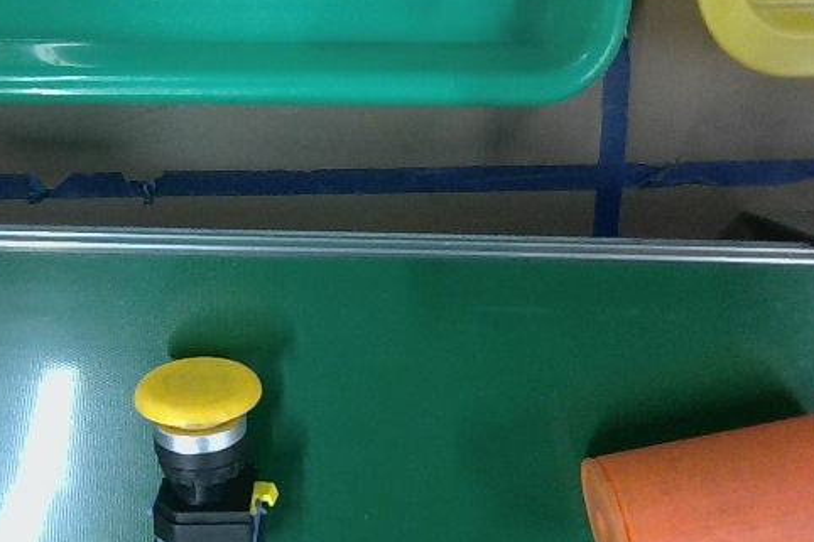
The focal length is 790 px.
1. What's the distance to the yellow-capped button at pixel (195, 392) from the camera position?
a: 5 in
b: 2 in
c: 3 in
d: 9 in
d: 9 in
